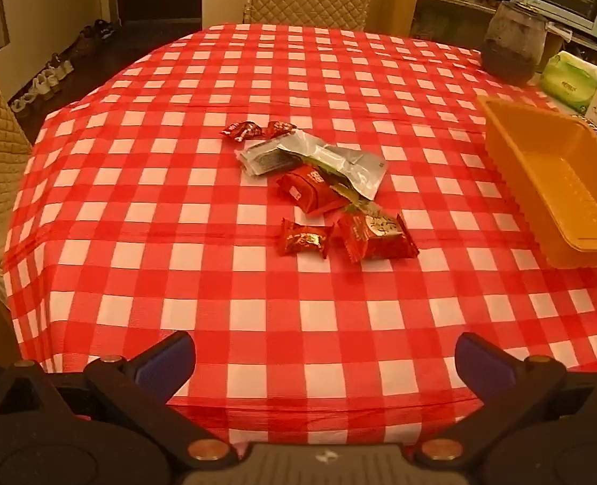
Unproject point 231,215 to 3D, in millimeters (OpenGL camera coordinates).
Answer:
(-64, 26, -380)

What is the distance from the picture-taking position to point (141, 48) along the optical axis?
7.998 ft

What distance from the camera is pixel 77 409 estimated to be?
3.31 inches

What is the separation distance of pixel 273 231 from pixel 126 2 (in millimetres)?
3349

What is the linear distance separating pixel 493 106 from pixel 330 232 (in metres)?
0.310

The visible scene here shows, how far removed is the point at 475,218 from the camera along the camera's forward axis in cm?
40.3

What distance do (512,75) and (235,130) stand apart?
22.92 inches

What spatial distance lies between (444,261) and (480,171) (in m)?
0.179

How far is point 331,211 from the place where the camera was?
392 millimetres

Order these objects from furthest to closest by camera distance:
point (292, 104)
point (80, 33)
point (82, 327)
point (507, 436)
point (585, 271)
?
point (80, 33)
point (292, 104)
point (585, 271)
point (82, 327)
point (507, 436)

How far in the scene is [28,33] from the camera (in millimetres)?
1748

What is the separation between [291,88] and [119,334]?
424 mm

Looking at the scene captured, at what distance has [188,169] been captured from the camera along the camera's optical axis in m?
0.422

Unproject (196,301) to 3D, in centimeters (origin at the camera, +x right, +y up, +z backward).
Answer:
(-8.2, -4.8, -31.3)

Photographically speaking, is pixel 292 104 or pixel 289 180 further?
pixel 292 104

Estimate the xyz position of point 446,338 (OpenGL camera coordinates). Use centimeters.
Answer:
(12.0, -7.9, -30.5)

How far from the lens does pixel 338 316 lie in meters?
0.314

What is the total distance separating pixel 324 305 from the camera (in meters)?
0.319

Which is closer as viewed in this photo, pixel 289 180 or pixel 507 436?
pixel 507 436

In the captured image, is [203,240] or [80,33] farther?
[80,33]

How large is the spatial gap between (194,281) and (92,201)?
159 millimetres

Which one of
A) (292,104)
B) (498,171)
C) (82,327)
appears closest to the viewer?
(82,327)

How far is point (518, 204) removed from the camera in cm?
42.0
